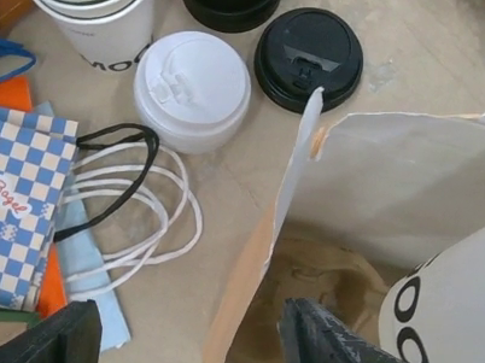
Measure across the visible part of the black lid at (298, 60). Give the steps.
Actual span ≈ 8.8 cm
Edge pixels: (255, 60), (362, 60)
Span in pixels = 362 - 255 = 107 px
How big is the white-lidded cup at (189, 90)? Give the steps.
Actual span ≈ 8.8 cm
Edge pixels: (138, 65), (243, 117)
Span in pixels = sqrt((243 - 138)^2 + (117 - 65)^2) = 117 px
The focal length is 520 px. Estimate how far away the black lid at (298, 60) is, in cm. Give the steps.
Depth = focal length * actual span / span in pixels = 520 * 8.8 / 107 = 42.8 cm
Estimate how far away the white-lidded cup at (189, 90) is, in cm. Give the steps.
Depth = focal length * actual span / span in pixels = 520 * 8.8 / 117 = 39.1 cm
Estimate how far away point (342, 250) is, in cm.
36.1
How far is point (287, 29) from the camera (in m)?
0.429
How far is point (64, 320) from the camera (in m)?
0.122
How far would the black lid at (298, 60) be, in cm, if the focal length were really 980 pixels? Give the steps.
Depth = focal length * actual span / span in pixels = 980 * 8.8 / 107 = 80.6 cm
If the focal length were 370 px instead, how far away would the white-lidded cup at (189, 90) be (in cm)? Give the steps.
Depth = focal length * actual span / span in pixels = 370 * 8.8 / 117 = 27.8 cm
